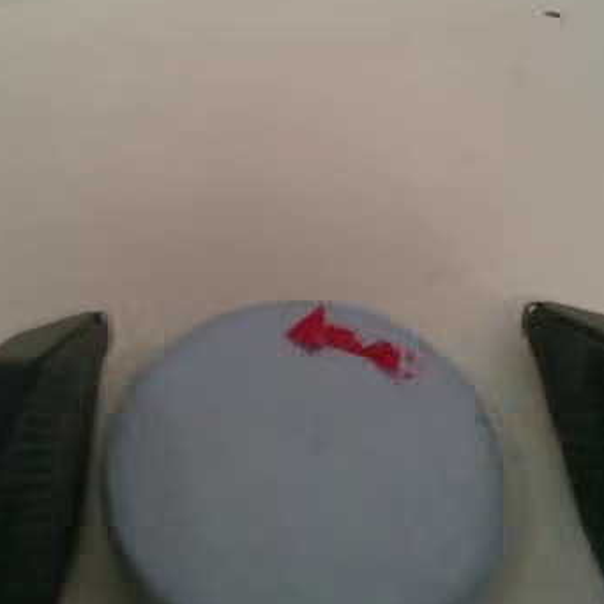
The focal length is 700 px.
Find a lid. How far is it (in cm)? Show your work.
Position in the image: (306, 484)
Edges: (106, 486), (502, 486)
Size in pixels = 502 - 106 = 396 px
Actual size: about 4.6 cm
Depth = focal length * actual size / size in pixels = 700 * 4.6 / 396 = 8.1 cm
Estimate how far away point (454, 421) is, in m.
0.084
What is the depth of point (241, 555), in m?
0.072
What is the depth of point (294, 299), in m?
0.117
